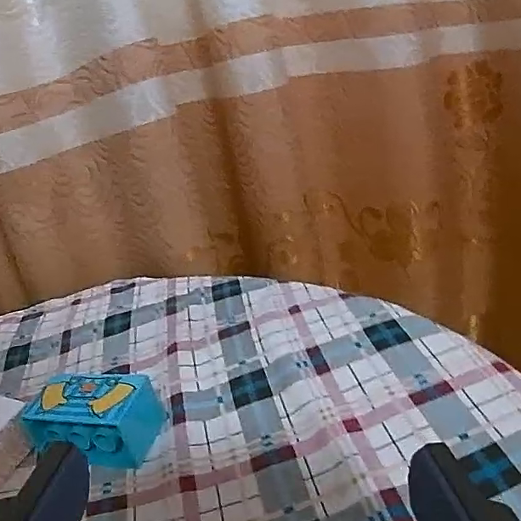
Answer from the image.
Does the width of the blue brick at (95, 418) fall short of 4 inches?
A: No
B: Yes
B: Yes

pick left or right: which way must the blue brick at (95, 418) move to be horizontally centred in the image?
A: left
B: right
B: right

